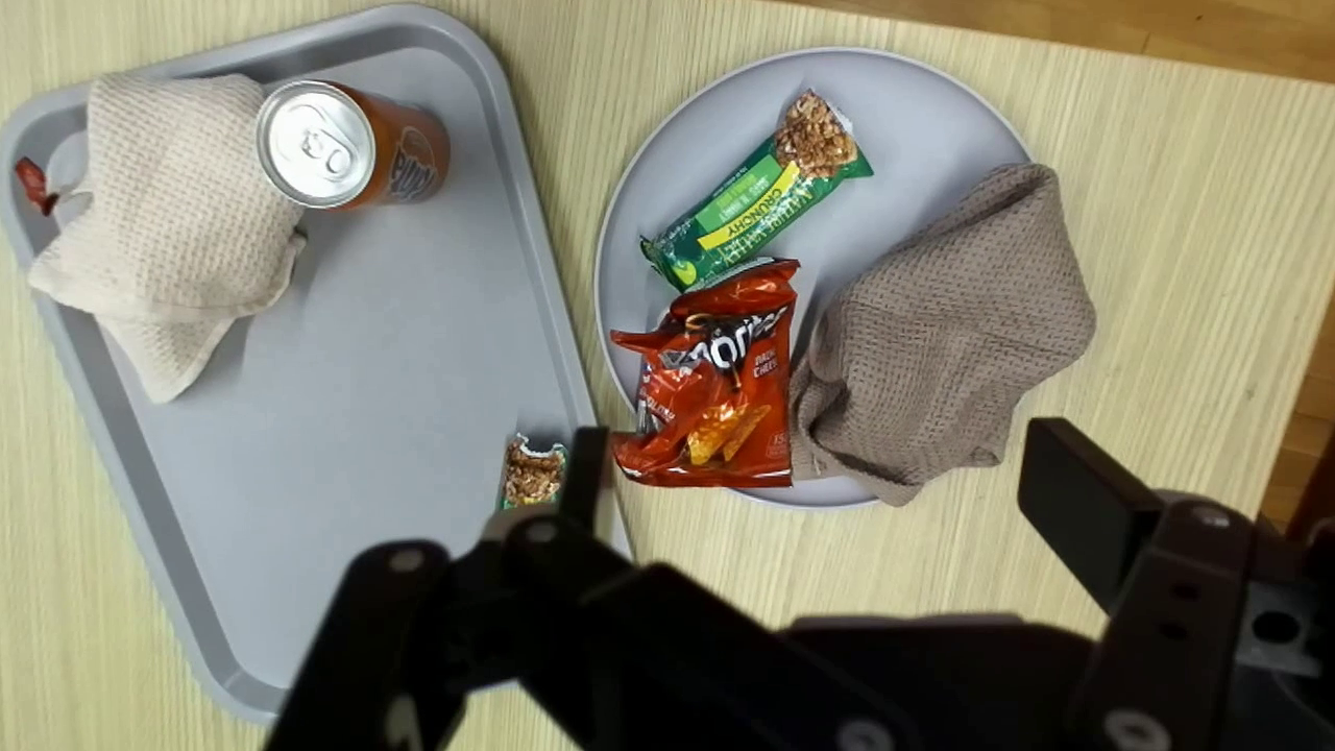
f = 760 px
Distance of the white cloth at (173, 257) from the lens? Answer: 381 millimeters
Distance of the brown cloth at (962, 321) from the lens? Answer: 399 millimeters
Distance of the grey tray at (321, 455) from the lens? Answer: 479 millimeters
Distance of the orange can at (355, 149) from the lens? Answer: 336 millimeters
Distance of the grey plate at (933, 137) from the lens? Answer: 425 millimeters
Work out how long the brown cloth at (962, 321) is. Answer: 197 millimeters
